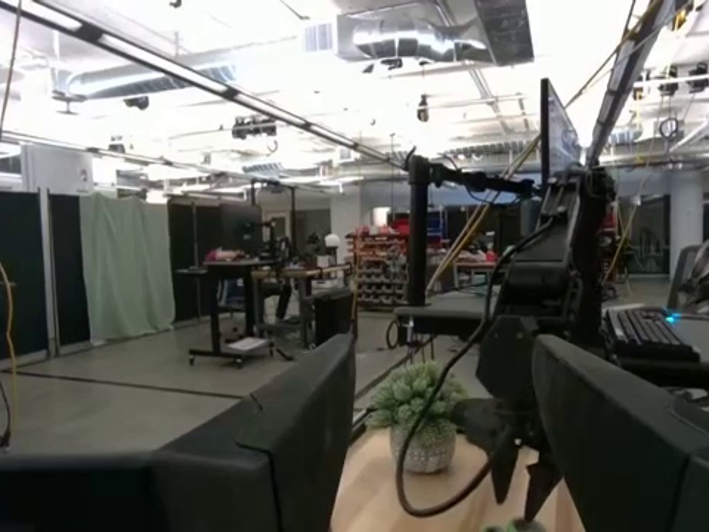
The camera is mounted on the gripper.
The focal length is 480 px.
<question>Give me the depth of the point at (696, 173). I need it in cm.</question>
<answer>450.9</answer>
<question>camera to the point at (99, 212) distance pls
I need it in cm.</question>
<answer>496.6</answer>
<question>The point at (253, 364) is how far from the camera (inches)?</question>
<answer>163.8</answer>
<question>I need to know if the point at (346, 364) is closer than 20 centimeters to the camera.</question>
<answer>yes</answer>
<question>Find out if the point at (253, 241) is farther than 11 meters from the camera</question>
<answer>no</answer>
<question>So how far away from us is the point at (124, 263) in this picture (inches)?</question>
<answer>202.7</answer>
